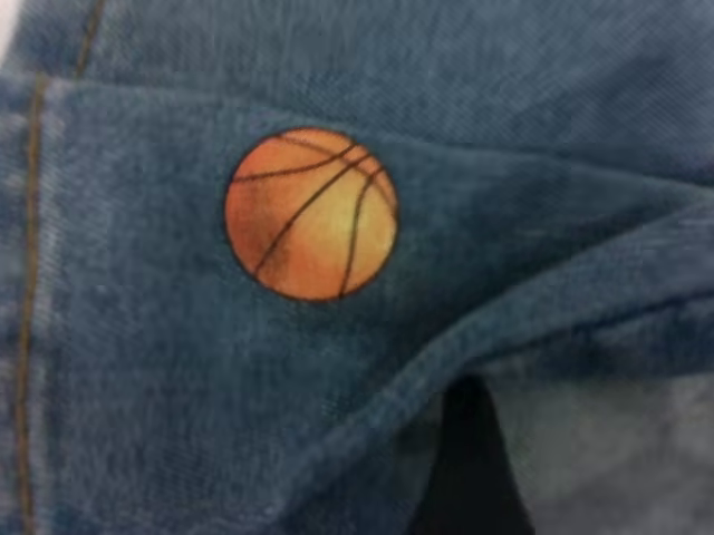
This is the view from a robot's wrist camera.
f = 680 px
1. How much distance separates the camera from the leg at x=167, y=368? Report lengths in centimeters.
Estimated at 11.7 centimeters.
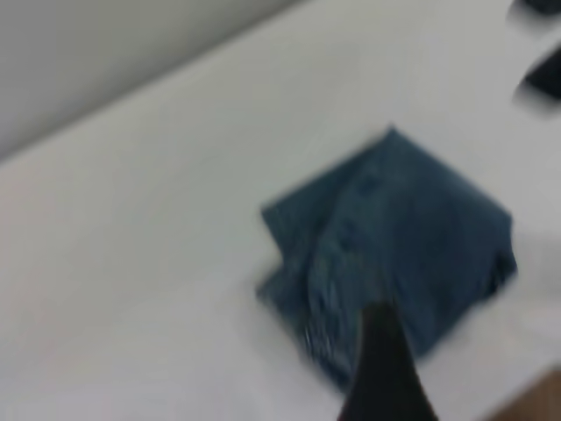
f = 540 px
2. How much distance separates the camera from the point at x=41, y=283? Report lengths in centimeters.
Estimated at 55.3 centimeters.
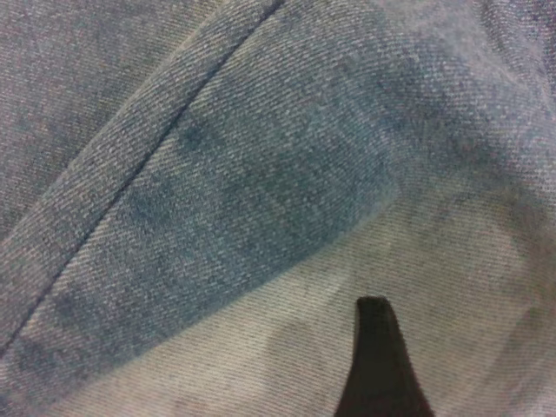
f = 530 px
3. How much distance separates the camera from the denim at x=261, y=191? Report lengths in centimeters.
Estimated at 12.6 centimeters.
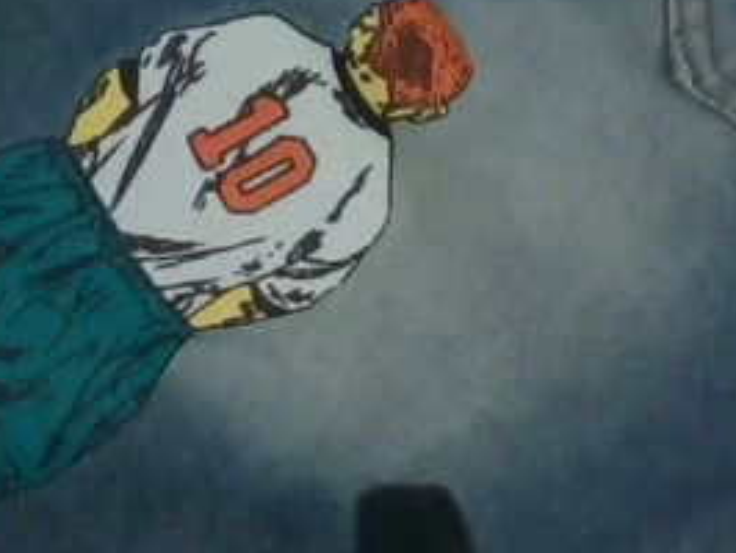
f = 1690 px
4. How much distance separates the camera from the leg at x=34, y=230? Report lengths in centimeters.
Estimated at 30.5 centimeters.
